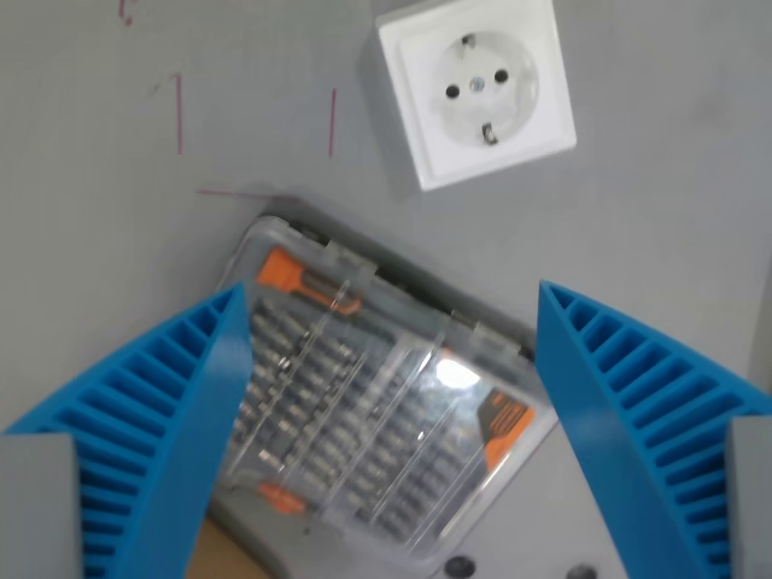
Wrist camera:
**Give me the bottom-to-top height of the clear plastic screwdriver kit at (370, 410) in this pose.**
2.6 centimetres.

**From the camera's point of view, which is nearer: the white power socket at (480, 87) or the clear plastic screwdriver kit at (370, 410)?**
The white power socket.

